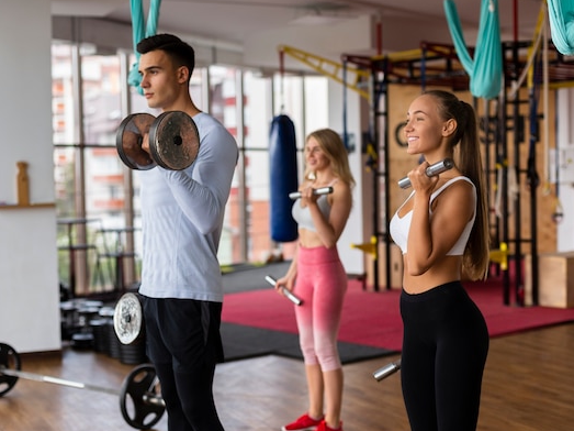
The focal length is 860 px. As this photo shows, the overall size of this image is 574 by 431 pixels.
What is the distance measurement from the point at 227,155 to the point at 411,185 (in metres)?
0.52

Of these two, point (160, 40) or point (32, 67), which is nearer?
point (160, 40)

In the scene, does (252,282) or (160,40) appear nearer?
(160,40)

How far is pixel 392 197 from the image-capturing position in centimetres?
1035

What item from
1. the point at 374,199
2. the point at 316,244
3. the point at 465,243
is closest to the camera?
the point at 465,243

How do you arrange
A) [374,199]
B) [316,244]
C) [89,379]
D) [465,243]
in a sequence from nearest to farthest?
[465,243] < [316,244] < [89,379] < [374,199]

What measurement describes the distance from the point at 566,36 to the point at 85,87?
7936 millimetres

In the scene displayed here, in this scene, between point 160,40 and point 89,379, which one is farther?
point 89,379

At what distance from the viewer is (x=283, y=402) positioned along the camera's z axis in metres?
4.55

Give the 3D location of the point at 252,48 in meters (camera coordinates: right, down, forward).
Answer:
(-0.41, -2.01, 10.41)

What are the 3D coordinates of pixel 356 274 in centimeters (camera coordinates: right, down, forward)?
(83, 71, 1042)

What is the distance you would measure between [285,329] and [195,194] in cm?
458

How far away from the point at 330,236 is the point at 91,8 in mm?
3603

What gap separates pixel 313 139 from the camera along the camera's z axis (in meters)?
3.85

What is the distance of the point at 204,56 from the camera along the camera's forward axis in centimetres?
1086

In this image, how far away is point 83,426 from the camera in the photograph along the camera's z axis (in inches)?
166

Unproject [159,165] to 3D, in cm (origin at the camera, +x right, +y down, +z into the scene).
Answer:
(-34, -13, 227)

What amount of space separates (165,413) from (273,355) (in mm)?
1577

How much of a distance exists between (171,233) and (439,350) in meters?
0.80

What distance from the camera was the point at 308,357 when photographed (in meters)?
3.86

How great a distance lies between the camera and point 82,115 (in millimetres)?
9669

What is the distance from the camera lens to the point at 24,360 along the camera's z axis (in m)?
5.82

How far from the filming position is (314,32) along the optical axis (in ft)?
31.3
